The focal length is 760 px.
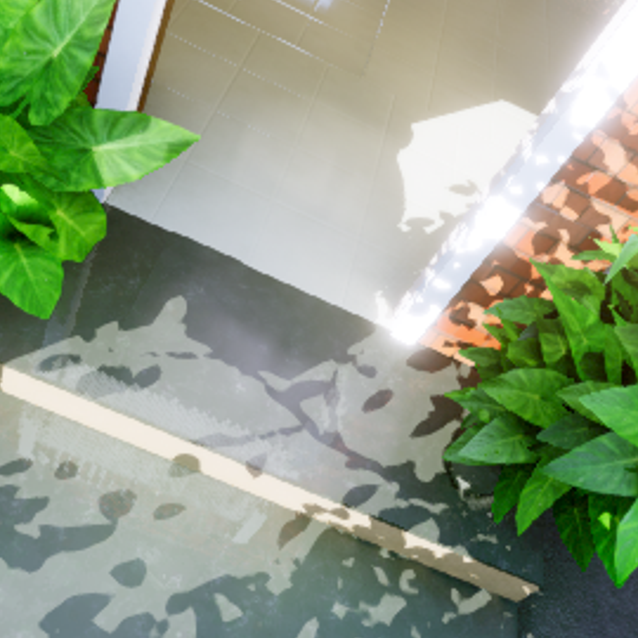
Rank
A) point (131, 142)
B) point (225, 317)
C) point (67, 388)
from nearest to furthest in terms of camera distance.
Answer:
point (131, 142)
point (67, 388)
point (225, 317)

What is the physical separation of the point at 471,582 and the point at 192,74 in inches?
122

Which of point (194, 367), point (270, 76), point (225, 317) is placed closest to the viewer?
point (194, 367)

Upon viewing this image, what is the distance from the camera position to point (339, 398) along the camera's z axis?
11.0 feet

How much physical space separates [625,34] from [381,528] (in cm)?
205

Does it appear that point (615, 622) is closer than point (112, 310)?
No

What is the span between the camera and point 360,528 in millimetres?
3159

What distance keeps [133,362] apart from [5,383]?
0.49 metres

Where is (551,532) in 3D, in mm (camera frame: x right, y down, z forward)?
(1144, 1040, 3824)

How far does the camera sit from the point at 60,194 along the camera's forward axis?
173 centimetres

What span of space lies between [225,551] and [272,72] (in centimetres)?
301

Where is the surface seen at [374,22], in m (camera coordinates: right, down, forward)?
(0.42, -2.28, 5.64)

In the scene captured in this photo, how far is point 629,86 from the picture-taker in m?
2.61

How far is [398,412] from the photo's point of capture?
3431 millimetres

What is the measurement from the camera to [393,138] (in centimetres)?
477

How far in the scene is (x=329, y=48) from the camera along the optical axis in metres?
5.15

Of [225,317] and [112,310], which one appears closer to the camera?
[112,310]

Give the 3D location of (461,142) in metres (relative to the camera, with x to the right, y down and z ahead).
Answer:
(0.96, -1.20, 5.06)

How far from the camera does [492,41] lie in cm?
625

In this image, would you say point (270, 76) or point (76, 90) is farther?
point (270, 76)

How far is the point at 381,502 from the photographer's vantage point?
3.12m

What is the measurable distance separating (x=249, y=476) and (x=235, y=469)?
0.07 m

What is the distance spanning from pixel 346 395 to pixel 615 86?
166 cm
